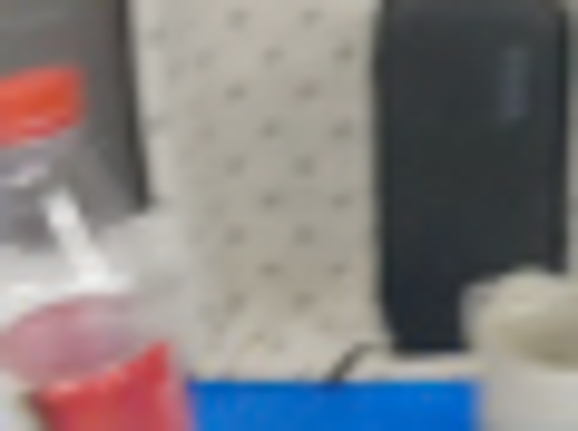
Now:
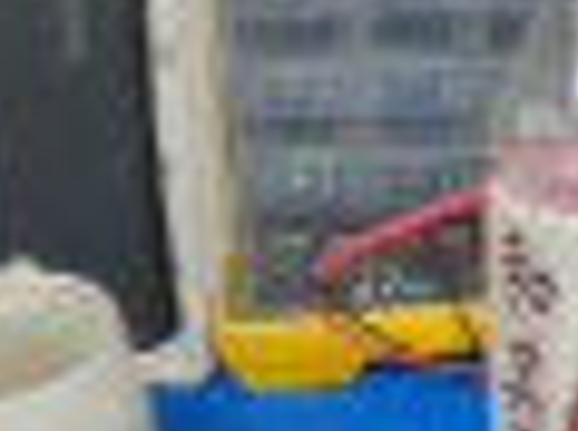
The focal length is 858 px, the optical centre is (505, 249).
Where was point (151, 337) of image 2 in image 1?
hidden
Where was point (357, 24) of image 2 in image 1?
out of view
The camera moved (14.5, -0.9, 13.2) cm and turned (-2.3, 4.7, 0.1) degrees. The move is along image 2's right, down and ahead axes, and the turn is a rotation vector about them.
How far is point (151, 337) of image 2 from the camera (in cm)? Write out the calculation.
Match in image 1: hidden, so can't triangulate
Depth by eye ≈ 38.3 cm
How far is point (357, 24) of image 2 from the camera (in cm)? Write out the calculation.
Match in image 1: out of view, so can't triangulate
Depth by eye ≈ 42.0 cm
